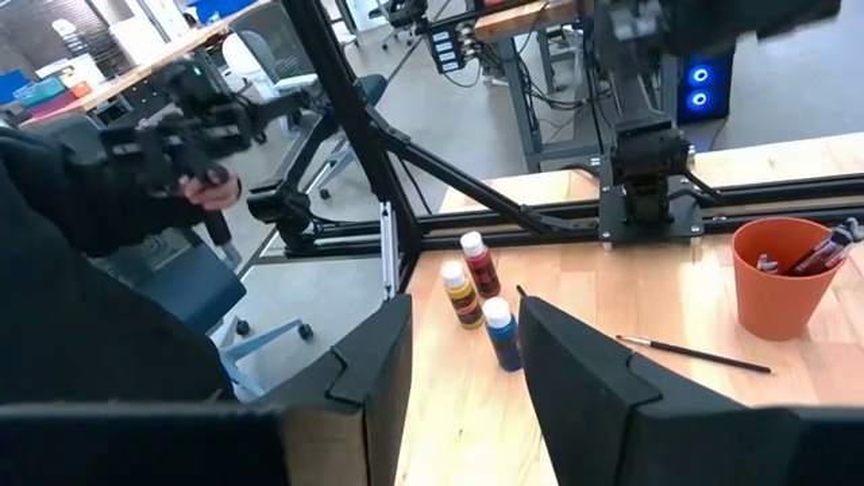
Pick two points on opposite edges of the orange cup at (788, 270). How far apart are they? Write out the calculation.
Actual size ≈ 12.0 cm
Edge pixels: (785, 218), (793, 338)
Size in the image = √((793 − 785)² + (338 − 218)²) = 120 px
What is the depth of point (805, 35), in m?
2.416
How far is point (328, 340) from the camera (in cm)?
187.8
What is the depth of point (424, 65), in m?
4.124
